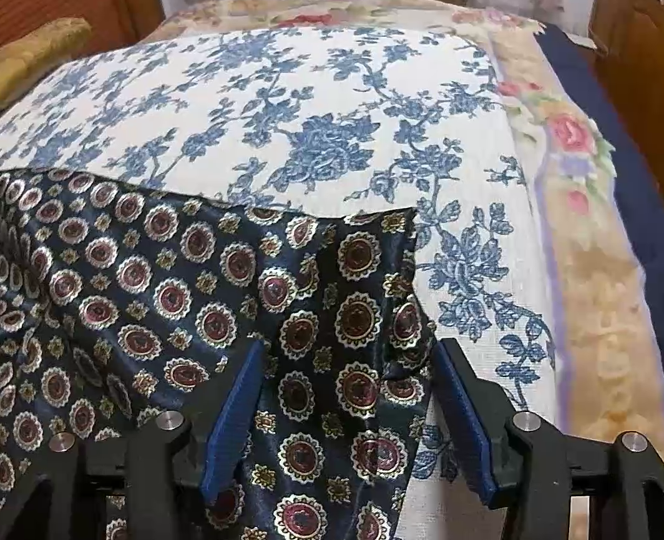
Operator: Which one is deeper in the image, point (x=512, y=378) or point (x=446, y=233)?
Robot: point (x=446, y=233)
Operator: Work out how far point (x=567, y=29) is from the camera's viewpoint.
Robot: around 1.445 meters
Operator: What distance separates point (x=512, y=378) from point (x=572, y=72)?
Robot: around 1.042 meters
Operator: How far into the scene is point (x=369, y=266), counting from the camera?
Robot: around 0.116 meters
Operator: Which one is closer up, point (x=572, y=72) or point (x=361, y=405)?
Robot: point (x=361, y=405)
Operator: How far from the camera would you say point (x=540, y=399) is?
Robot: around 0.113 meters
